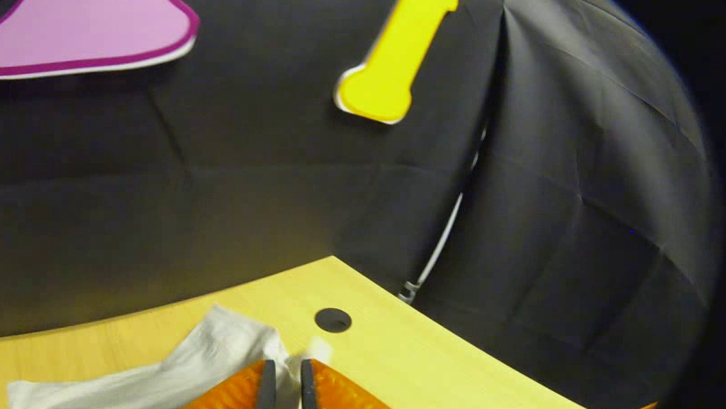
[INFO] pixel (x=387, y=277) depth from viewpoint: 26.3 in
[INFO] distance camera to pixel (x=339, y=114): 11.5 in
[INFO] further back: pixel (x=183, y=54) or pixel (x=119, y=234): Pixel (x=119, y=234)
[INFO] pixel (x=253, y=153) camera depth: 9.5 in
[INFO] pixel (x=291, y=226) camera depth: 14.0 in
